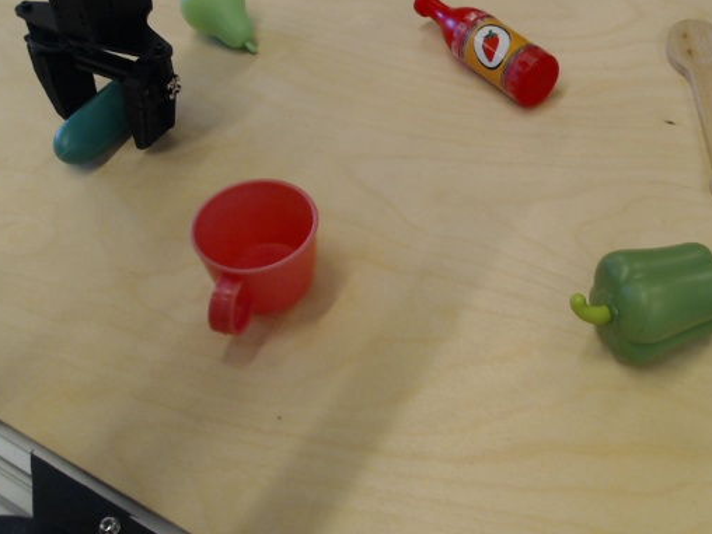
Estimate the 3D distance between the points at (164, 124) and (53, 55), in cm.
7.0
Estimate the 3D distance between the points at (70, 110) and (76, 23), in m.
0.078
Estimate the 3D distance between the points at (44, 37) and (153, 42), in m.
0.072
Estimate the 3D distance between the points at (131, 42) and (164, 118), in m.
0.057
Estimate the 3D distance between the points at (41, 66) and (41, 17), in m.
0.029
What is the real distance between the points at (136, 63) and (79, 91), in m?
0.073
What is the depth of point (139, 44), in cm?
44.9
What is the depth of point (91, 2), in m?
0.434
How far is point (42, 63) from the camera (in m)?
0.475
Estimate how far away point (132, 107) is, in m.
0.463
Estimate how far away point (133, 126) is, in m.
0.476
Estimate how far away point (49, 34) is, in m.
0.475
